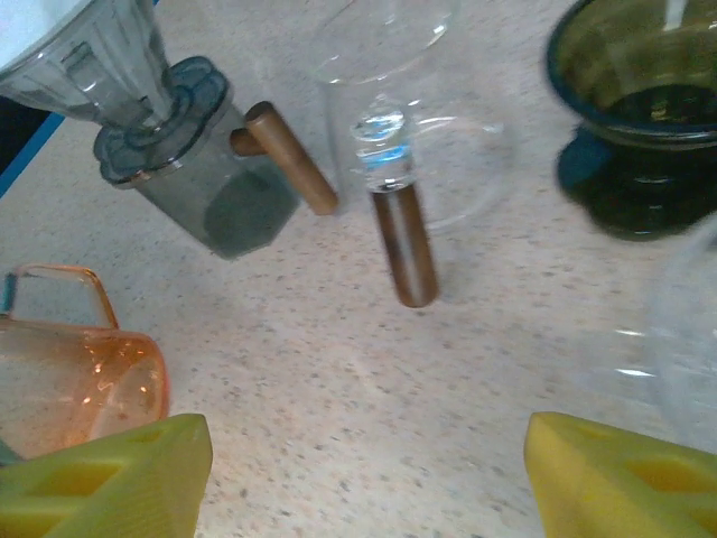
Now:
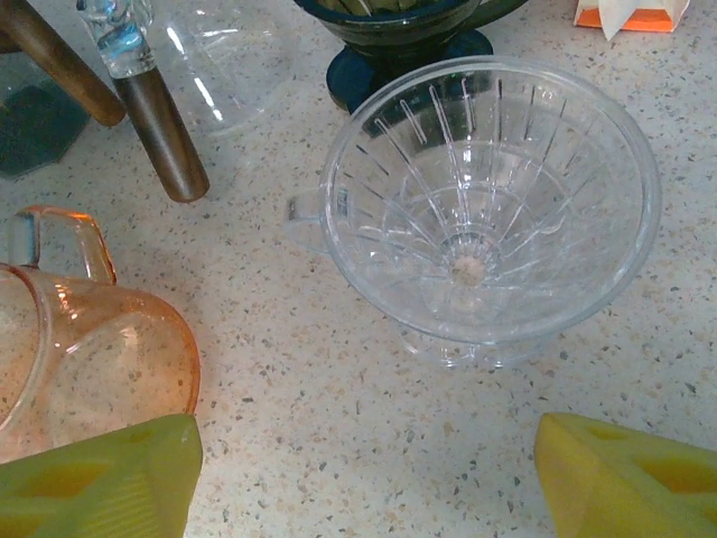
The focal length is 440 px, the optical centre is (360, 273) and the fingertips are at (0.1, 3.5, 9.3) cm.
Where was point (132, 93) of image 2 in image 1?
[388, 207]
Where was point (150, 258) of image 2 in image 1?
[361, 353]
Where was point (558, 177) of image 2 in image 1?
out of view
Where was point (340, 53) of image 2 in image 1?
[570, 143]
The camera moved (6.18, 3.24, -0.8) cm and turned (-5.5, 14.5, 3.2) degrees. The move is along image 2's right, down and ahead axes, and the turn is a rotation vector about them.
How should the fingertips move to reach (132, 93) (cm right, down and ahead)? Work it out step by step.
Match in image 1: (388, 207)
Lens distortion: small
With the camera's turn undone = (388, 207) rotated by (5.5, -14.5, -3.2) degrees = (270, 163)
Disparity in x = 270 - 132 = 138 px
Pixels from centre = 270 - 360 = -90 px
Depth = (focal length * move right - pixels from centre * move ahead) / disparity = (440 * 6.18 - (-90) * (-0.8)) / 138 = (2719.2 - 72) / 138 = 2647.2 / 138 = 19.2 cm
Right of the camera = (x - centre x) * depth / focal length = (132 - 360) * 19.2 / 440 = -9.9 cm
Down from the camera = (y - centre y) * depth / focal length = (93 - 273) * 19.2 / 440 = -7.9 cm
From the fingertips = (right, down, depth) - fingertips = (-9.9, -7.9, 19.2) - (0.1, 3.5, 9.3) = (-10.0, -11.4, 9.9) cm
Is that point where the fingertips would close? no
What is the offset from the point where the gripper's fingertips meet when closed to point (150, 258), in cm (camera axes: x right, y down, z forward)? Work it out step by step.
Match in image 1: (361, 353)
Lens distortion: small
With the camera's turn undone = (361, 353) rotated by (5.5, -14.5, -3.2) degrees = (251, 315)
Disparity in x = 251 - 150 = 101 px
Pixels from centre = 251 - 360 = -109 px
Depth = (focal length * move right - pixels from centre * move ahead) / disparity = (440 * 6.18 - (-109) * (-0.8)) / 101 = (2719.2 - 87.2) / 101 = 2632 / 101 = 26.1 cm
Right of the camera = (x - centre x) * depth / focal length = (150 - 360) * 26.1 / 440 = -12.5 cm
Down from the camera = (y - centre y) * depth / focal length = (258 - 273) * 26.1 / 440 = -0.9 cm
From the fingertips = (right, down, depth) - fingertips = (-12.5, -0.9, 26.1) - (0.1, 3.5, 9.3) = (-12.6, -4.4, 16.8) cm
Is that point where the fingertips would close? no
